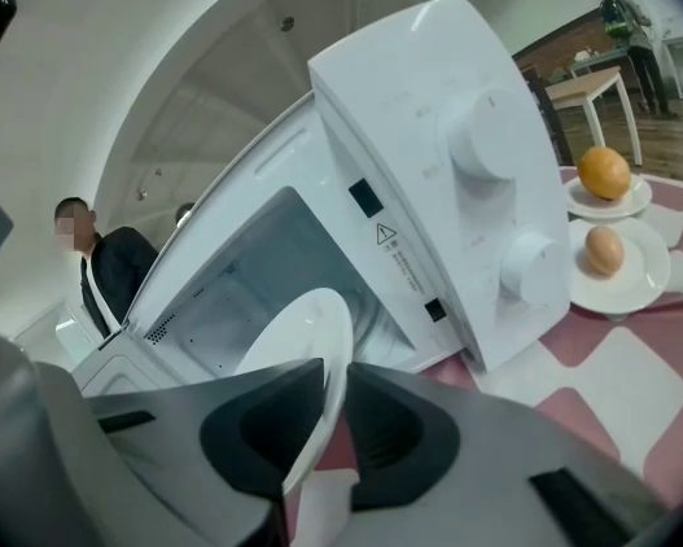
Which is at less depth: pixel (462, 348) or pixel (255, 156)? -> Pixel (255, 156)
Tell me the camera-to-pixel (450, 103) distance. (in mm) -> Roughly 57 mm
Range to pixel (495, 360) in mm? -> Roughly 127 mm
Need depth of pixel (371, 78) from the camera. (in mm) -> Roughly 55 mm
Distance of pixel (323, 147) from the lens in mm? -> Roughly 95 mm
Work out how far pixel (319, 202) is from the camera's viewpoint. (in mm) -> Roughly 109 mm
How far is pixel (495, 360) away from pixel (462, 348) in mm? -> Roughly 38 mm
